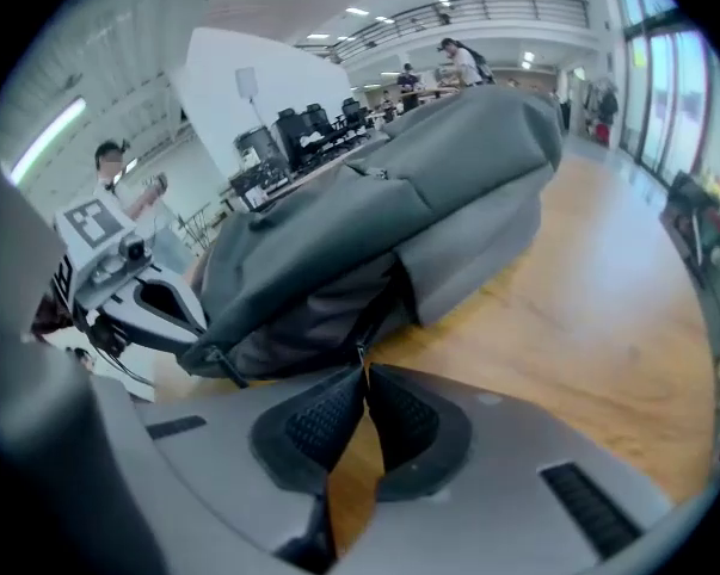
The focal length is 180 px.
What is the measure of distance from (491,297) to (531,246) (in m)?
0.089

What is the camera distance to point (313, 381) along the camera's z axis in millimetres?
84

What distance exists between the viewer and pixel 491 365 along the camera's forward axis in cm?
10.2

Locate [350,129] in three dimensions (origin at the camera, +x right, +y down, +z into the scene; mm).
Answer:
(-240, -3336, 3052)

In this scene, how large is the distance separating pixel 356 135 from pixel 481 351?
14.858 ft

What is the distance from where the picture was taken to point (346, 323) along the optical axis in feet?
0.443

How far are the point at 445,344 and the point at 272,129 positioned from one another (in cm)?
347.7

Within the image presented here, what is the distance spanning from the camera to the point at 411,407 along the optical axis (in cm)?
7.4

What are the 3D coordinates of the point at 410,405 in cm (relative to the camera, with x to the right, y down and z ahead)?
(2.3, 5.6, 7.5)

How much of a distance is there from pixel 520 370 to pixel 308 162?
342.0cm

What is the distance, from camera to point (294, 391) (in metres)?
0.073

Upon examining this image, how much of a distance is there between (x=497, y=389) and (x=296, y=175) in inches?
128.96

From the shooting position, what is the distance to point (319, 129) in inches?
99.04

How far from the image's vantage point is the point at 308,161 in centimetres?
255.7

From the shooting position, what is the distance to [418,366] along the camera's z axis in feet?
0.414

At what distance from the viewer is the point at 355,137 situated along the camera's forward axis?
3.179 metres

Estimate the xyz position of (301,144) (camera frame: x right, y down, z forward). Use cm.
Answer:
(-91.1, -214.3, 222.8)

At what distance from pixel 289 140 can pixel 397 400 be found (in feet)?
11.120
